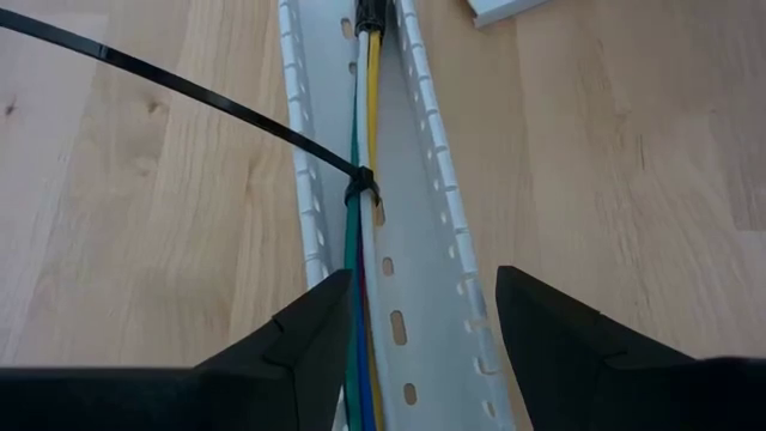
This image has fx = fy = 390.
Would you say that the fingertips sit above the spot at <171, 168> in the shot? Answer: no
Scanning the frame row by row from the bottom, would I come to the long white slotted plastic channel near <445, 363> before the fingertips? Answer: yes
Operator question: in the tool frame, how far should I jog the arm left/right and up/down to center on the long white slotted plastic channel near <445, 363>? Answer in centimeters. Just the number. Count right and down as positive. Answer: [+1.2, +4.5]
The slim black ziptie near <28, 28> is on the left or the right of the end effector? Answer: left
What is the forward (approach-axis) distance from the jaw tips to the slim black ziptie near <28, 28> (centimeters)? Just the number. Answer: 0.7
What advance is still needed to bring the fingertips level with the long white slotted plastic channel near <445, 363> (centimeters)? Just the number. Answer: 2.1
